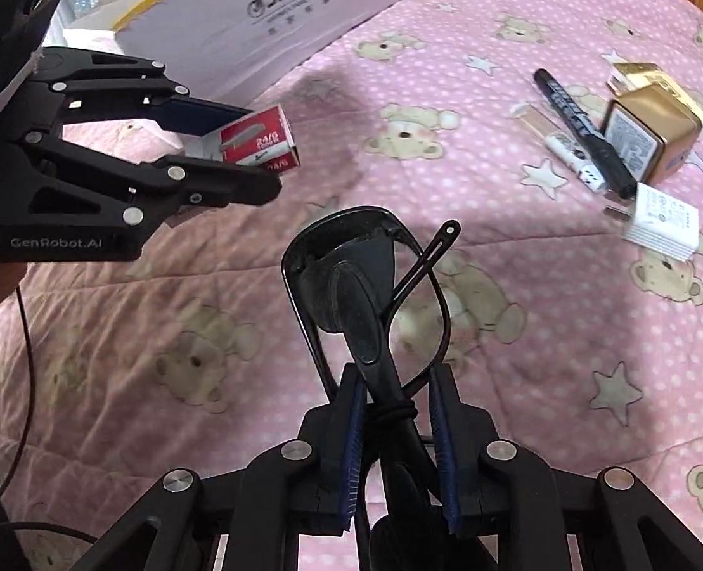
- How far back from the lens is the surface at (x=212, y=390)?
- 18.5cm.
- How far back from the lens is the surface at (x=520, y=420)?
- 14.9cm.
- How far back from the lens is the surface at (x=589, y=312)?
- 16.2cm.
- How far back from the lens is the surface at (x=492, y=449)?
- 7.6cm.
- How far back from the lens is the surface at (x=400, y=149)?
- 23.2cm.
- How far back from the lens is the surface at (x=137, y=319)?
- 21.5cm.
